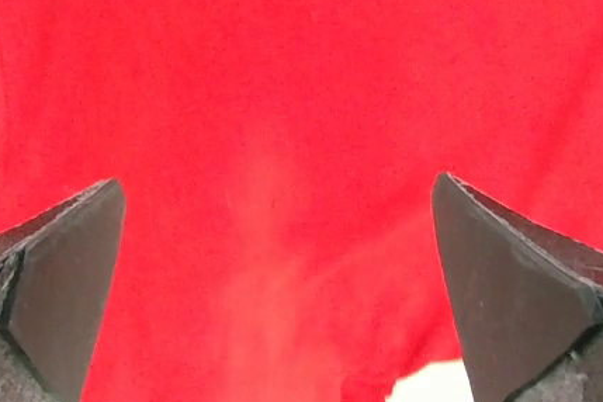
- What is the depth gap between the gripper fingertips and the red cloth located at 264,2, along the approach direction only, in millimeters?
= 181
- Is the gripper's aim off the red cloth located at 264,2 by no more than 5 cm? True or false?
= False.
